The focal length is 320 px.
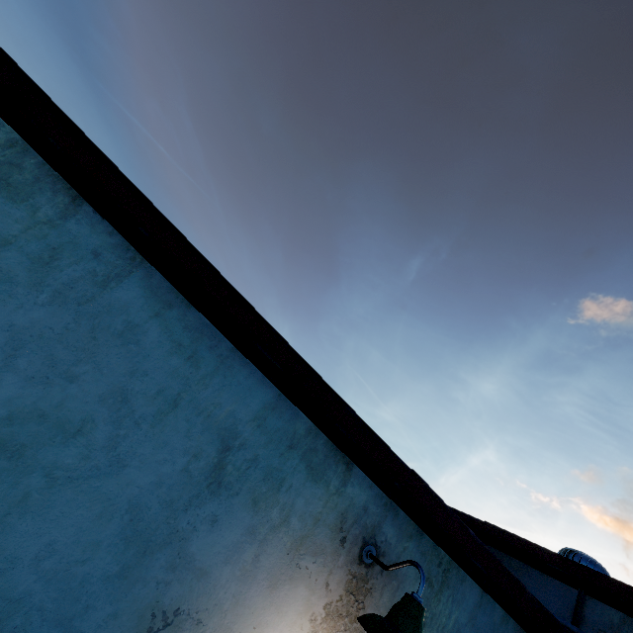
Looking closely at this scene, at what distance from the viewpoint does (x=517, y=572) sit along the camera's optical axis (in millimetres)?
4129

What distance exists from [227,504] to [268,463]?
331 millimetres

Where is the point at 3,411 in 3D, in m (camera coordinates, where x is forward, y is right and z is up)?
(1.58, -1.57, -0.48)

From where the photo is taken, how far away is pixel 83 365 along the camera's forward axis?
176 cm

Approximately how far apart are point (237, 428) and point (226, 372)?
37 centimetres

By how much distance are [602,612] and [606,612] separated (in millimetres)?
36

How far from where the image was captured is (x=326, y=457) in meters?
2.29

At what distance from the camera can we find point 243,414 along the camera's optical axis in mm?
2090

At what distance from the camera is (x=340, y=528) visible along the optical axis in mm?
2246

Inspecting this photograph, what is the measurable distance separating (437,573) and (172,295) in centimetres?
294

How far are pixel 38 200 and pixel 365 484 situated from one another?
281cm

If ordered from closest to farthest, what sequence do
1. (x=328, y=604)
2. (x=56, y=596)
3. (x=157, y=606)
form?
(x=56, y=596), (x=157, y=606), (x=328, y=604)

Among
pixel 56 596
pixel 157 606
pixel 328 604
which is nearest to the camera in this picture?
pixel 56 596

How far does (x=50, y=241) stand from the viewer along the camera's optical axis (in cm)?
179

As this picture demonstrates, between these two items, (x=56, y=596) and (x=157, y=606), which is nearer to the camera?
(x=56, y=596)

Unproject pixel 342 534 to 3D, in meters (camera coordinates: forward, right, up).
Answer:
(2.24, 0.19, -1.55)

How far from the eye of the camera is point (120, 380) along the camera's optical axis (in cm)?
182

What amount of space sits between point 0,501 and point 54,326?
87 centimetres

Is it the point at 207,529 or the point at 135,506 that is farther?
the point at 207,529

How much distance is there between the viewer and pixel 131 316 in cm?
190

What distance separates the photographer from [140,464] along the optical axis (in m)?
1.80

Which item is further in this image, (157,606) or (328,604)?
(328,604)

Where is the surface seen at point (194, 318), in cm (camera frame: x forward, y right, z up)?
(206, -79, -2)
